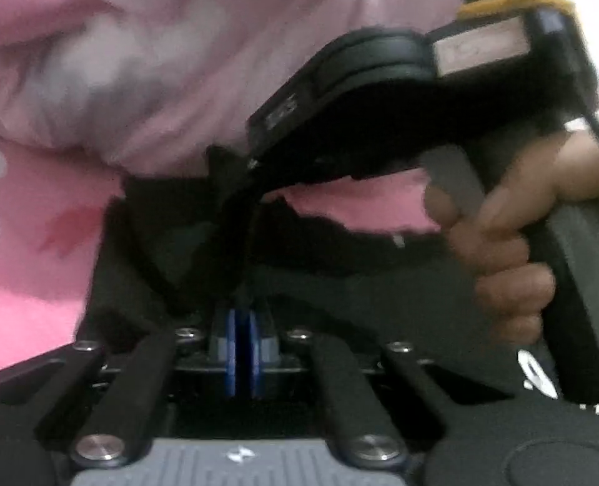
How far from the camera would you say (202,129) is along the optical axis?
31.0 cm

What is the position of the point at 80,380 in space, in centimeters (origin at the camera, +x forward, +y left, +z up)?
(7.6, 3.9, -2.6)

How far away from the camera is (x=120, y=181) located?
14.30 inches

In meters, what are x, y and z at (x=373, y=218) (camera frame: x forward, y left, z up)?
(0.444, -0.071, 0.023)

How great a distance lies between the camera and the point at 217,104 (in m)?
0.297

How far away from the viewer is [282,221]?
1.247ft

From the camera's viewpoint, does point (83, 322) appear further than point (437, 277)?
No

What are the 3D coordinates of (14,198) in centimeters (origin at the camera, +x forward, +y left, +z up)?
(29.1, 20.4, 2.9)

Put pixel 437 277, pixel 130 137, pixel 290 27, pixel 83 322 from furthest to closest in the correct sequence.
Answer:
1. pixel 437 277
2. pixel 130 137
3. pixel 290 27
4. pixel 83 322

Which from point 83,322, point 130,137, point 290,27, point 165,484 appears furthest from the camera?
point 130,137

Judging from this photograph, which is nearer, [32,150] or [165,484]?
[165,484]

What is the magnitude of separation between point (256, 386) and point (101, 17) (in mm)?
268

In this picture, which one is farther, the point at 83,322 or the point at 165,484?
the point at 83,322

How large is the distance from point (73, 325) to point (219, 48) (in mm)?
189

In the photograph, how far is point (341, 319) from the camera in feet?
0.922

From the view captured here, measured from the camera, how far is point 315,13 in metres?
0.261

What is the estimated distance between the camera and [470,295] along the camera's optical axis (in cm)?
35.6

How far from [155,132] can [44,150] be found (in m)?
0.139

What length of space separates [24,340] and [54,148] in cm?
21.3

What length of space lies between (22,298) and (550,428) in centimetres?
23.6

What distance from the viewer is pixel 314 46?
0.273 m

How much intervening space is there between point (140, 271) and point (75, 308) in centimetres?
4.6

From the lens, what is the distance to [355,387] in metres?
0.080
